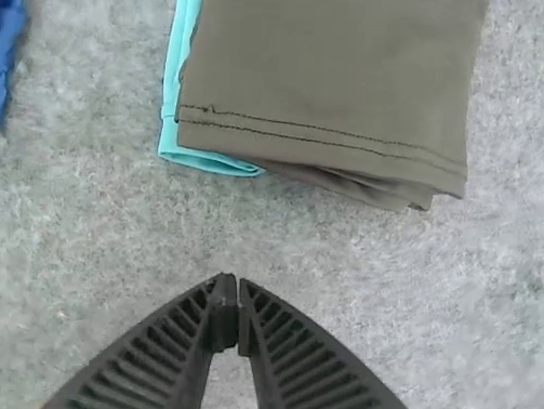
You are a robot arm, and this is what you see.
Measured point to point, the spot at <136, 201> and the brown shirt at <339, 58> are 4.8 inches apart.
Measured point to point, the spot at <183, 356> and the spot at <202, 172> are 6.5 inches apart.
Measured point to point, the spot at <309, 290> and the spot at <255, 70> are 4.8 inches apart.
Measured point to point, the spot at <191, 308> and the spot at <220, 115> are 4.5 inches apart.
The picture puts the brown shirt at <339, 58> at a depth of 9.4 inches.
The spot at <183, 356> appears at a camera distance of 3.9 inches.
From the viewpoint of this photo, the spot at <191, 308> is 4.8 inches away.
